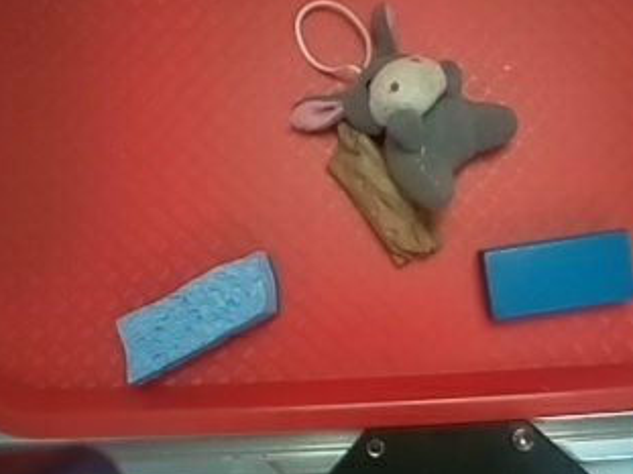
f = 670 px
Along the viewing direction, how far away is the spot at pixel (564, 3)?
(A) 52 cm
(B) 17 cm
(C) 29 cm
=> C
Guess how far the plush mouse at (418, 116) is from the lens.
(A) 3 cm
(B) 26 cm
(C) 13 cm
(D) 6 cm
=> B
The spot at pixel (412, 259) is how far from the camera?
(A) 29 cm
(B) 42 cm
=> A
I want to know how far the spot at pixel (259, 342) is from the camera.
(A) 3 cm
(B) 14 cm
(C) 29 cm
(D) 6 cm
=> C
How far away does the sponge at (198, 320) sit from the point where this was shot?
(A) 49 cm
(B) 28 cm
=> B
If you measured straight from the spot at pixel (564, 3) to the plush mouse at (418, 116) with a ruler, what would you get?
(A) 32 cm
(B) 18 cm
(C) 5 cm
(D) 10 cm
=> D
